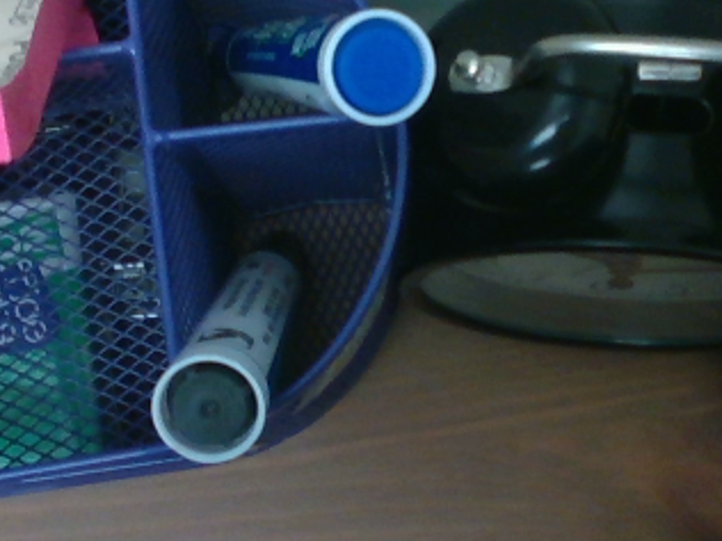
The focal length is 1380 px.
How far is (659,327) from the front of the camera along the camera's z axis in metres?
0.33

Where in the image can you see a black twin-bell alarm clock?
[659,167]

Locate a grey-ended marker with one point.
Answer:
[227, 352]

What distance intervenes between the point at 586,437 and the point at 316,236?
3.33 inches

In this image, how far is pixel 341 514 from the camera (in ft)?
1.12

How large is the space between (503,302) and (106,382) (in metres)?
0.10

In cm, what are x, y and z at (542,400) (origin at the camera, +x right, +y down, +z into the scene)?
(4.5, 3.3, 34.5)

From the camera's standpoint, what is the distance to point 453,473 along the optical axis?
0.34 meters

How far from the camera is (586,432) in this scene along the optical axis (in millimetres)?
344

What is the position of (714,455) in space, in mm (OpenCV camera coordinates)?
(88, 46, 343)

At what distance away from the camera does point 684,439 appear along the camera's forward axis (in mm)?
343

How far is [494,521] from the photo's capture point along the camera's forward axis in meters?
0.34

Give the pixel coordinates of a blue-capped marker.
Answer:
(339, 65)

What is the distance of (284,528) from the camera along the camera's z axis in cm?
34.1

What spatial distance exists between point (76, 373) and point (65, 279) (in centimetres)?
2.4

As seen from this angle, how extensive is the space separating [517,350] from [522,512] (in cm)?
4.0

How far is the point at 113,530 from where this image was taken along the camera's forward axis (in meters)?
0.34
